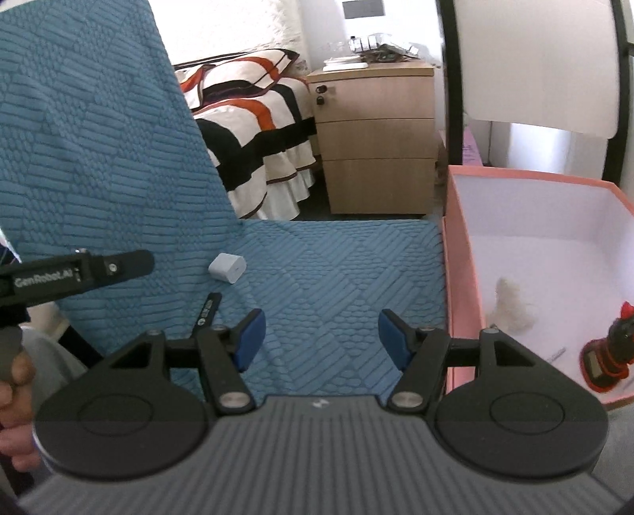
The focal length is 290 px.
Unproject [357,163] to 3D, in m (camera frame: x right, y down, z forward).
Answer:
(0.127, -0.313, 1.035)

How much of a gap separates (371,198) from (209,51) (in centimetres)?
104.0

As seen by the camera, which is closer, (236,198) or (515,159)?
(236,198)

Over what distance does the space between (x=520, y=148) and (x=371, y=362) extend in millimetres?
1017

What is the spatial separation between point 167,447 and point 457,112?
438 mm

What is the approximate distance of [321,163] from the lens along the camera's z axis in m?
1.158

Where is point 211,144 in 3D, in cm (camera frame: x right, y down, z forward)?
(-24.5, -23.2, 58.4)

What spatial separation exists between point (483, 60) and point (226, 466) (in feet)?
1.485

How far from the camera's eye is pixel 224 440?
4.4 centimetres

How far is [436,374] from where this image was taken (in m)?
0.066

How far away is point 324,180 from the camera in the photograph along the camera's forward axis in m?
1.227

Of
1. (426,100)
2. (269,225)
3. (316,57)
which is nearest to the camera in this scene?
(269,225)

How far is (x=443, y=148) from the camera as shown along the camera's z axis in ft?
3.855

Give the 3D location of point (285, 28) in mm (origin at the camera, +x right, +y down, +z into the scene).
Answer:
(-159, -943, 989)

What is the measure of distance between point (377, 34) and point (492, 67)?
39.79 inches

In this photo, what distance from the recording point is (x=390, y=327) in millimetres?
109

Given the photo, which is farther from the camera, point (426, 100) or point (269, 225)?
point (426, 100)

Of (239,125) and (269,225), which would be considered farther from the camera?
(239,125)

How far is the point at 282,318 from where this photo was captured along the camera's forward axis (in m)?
0.377

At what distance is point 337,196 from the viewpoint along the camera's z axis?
1.147m

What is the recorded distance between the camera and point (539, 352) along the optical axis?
256 millimetres

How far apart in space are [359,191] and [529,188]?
2.597 feet

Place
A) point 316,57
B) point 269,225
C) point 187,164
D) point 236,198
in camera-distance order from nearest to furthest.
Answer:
point 187,164
point 269,225
point 236,198
point 316,57
